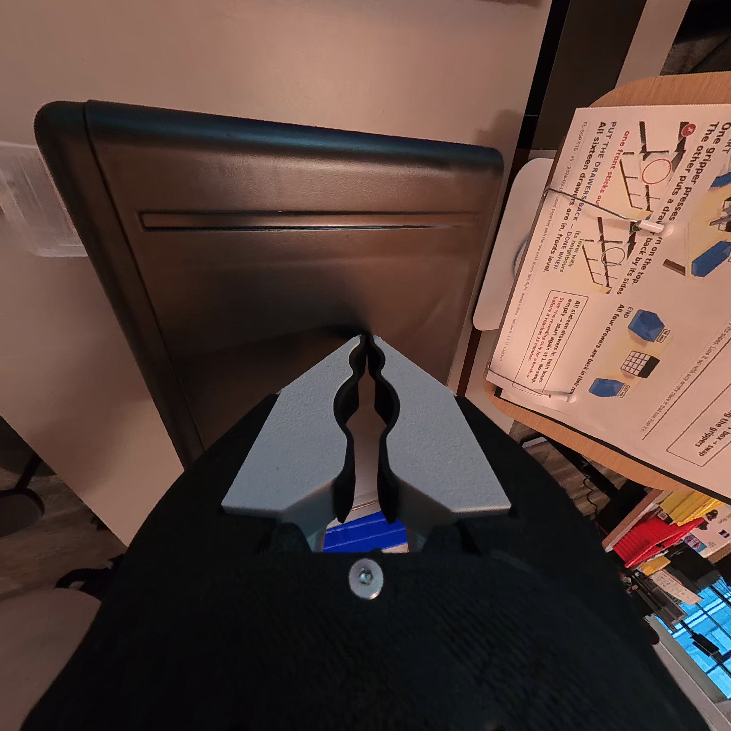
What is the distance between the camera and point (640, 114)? Estimated at 22.3 centimeters.
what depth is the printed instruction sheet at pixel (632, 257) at Close to 26.2 centimeters.
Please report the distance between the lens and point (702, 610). The depth is 436.4 centimeters.
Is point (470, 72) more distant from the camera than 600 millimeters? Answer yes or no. no
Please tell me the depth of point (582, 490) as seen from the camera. It's 356.8 centimeters away.
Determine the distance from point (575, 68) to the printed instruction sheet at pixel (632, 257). Looks like 22.5 centimeters.
